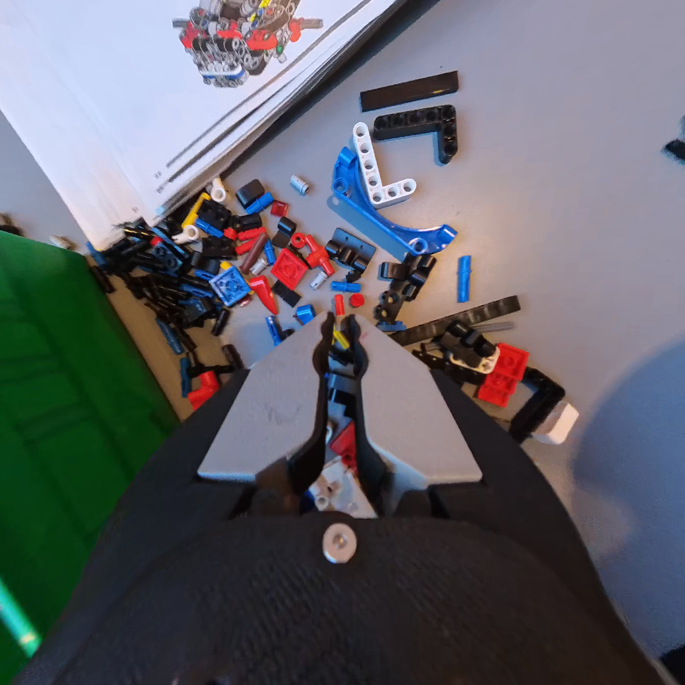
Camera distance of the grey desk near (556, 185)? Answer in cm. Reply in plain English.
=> The grey desk near (556, 185) is at a depth of 14.6 cm.
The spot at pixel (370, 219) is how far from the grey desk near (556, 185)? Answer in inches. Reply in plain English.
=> The grey desk near (556, 185) and the spot at pixel (370, 219) are 3.8 in apart.
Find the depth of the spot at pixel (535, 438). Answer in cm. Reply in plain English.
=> The range from the camera to the spot at pixel (535, 438) is 16.3 cm.
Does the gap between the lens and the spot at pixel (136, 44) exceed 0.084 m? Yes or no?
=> Yes
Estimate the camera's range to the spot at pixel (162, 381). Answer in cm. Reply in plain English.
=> From the viewpoint of this photo, the spot at pixel (162, 381) is 17.5 cm away.
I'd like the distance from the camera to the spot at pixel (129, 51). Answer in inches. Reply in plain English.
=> The spot at pixel (129, 51) lies at roughly 5.6 in from the camera.
